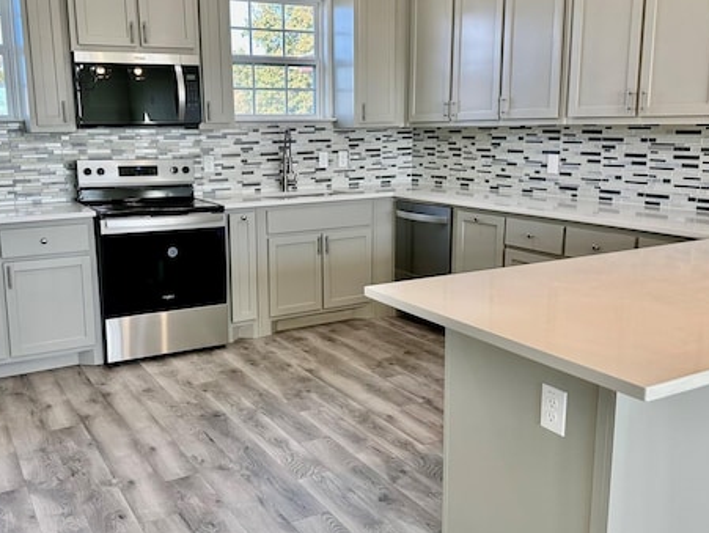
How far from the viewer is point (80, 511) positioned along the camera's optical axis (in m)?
2.39

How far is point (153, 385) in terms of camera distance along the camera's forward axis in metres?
3.56

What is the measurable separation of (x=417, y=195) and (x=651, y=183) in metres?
1.41

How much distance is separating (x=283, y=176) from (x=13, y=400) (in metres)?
2.29

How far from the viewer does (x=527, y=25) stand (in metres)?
4.10

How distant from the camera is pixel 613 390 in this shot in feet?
4.92

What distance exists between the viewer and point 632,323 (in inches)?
67.5

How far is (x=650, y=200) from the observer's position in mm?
3939

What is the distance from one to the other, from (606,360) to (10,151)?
3.61 meters

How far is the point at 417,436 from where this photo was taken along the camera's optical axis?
302 cm

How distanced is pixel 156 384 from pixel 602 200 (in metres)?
2.74

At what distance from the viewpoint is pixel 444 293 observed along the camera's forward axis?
201cm

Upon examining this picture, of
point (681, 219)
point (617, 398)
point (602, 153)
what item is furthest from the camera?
point (602, 153)

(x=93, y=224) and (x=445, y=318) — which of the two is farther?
(x=93, y=224)

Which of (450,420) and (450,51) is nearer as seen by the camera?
(450,420)

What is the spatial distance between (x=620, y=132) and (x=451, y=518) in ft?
8.75

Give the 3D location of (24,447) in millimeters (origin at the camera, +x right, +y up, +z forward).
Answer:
(-1395, -765, 2854)

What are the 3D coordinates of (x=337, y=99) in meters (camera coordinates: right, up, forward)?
(-0.13, 1.19, 4.96)

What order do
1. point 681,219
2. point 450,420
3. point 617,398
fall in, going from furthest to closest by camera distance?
point 681,219, point 450,420, point 617,398

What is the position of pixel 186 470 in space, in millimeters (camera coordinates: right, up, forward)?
(-659, -800, 2690)

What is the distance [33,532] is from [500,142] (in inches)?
144

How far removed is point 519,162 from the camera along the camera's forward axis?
464 centimetres

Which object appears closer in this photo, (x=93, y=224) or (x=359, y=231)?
(x=93, y=224)
